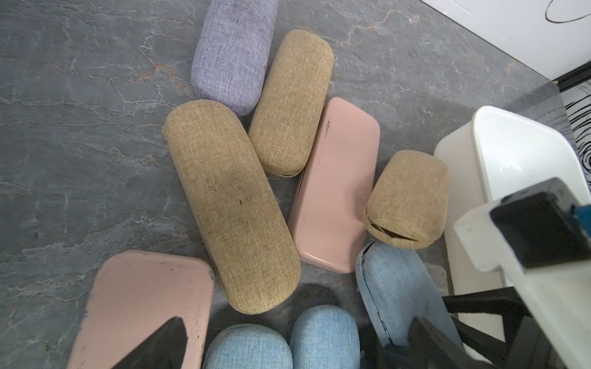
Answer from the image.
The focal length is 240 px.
**Question:** Guess how far the surface at x=510, y=23 is from the lens. (in millimetres) Digits only.
**Answer:** 505

**Question:** Please report the distance between the lens and the surface at x=21, y=345. (in millimetres) Digits only.
**Answer:** 140

**Question:** How far is the surface at x=110, y=10 from where the picture was taken? (in millimetres) Digits only.
**Answer:** 214

**Question:** depth of the surface at x=205, y=211
(in millimetres) Digits only.
**Answer:** 165

